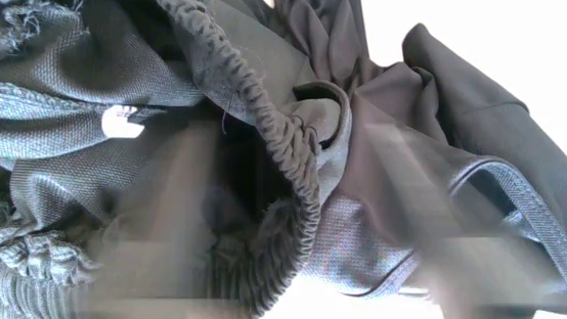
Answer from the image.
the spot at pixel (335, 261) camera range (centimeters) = 18.1
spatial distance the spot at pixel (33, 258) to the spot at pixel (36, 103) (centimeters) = 5.4
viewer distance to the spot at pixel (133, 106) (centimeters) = 12.9
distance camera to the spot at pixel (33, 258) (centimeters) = 10.2
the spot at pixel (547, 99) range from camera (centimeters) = 27.6
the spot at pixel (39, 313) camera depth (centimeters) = 10.4
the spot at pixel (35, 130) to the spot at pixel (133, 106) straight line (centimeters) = 3.6
